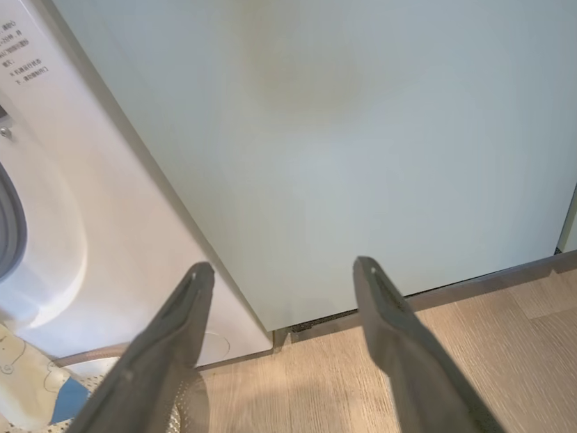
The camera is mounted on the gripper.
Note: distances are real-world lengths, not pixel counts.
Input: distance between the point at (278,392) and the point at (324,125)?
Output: Approximately 16 in.
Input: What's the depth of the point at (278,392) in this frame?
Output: 20 in, roughly.
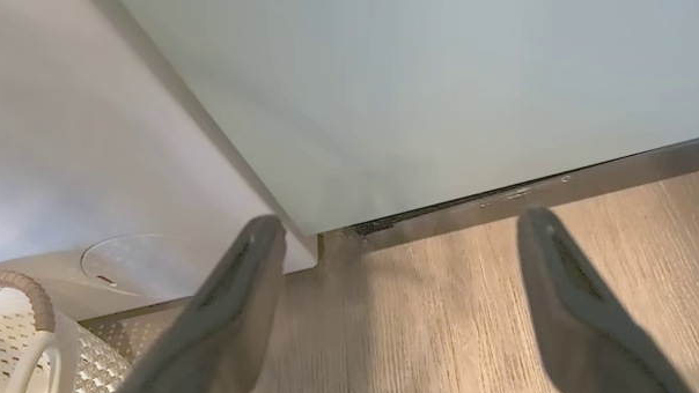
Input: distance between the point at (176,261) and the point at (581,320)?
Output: Approximately 16 in.
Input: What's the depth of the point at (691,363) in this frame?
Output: 15 in, roughly.
